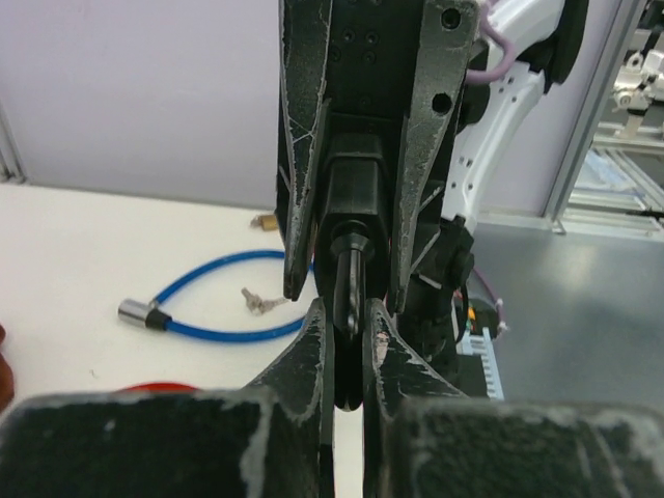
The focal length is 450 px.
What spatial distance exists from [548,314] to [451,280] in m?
0.192

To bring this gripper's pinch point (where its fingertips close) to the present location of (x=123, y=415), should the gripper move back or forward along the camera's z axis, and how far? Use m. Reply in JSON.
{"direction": "back", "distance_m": 0.114}

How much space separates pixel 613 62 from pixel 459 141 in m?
0.366

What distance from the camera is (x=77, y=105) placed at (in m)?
0.805

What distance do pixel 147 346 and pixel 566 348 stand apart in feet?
1.658

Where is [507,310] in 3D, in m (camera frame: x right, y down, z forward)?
(0.239, 0.084, 0.595)

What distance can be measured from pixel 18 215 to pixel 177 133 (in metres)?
0.281

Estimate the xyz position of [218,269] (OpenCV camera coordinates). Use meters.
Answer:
(-0.159, 0.029, 0.642)

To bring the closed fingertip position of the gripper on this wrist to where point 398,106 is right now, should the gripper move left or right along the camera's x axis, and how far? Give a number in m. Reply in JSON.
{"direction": "right", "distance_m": 0.023}

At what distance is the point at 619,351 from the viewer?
54.0 cm

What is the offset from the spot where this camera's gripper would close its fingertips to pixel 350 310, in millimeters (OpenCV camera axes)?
(-2, -2, -26)

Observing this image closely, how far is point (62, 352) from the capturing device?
0.511 metres

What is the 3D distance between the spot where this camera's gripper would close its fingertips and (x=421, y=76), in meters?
0.092

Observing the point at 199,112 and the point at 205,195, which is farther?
the point at 205,195

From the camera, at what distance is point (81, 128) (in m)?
0.830

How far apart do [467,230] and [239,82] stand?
474 mm

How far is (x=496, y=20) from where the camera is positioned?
0.366 metres

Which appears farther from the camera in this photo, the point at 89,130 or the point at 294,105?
the point at 89,130

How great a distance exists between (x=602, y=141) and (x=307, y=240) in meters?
1.201

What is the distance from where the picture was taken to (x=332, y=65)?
19.1 centimetres

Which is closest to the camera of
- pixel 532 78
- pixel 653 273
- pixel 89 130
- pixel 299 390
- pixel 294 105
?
pixel 299 390

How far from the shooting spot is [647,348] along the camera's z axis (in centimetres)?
54.6

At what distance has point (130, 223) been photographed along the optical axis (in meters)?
0.725

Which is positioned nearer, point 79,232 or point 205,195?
point 79,232

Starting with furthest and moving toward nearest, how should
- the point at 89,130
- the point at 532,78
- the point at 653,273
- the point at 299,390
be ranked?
the point at 89,130 > the point at 653,273 > the point at 532,78 > the point at 299,390

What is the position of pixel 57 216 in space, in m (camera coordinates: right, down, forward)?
(-0.435, -0.052, 0.734)

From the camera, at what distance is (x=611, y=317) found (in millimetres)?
590
